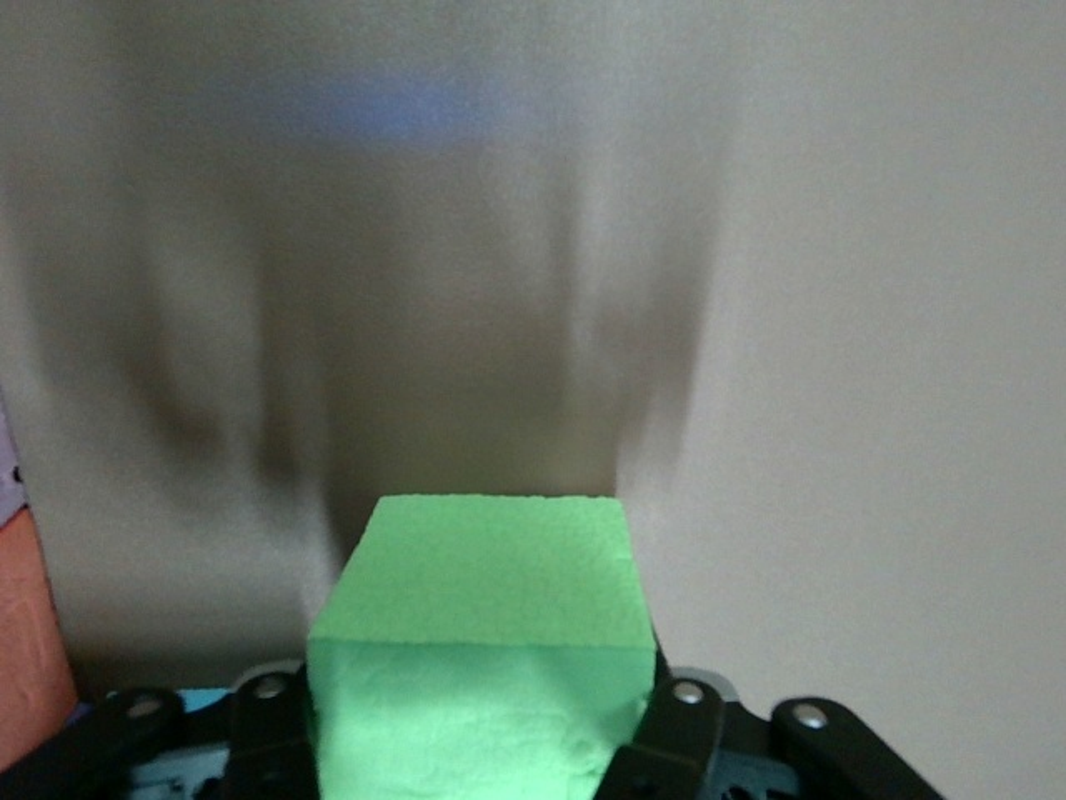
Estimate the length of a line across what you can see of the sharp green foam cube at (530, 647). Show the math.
Physical size ≈ 5.8 cm
Opposite edges: (308, 647), (653, 647)
Size in the image = 653 - 308 = 345 px
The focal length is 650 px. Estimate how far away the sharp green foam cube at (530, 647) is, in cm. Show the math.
Distance from the camera = focal length × physical size / size in the image = 650 × 5.8 / 345 = 10.9 cm
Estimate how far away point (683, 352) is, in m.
0.153
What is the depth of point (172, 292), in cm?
13.3
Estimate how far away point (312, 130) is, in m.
0.124
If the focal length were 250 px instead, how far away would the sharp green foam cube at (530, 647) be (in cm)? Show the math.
Distance from the camera = focal length × physical size / size in the image = 250 × 5.8 / 345 = 4.2 cm
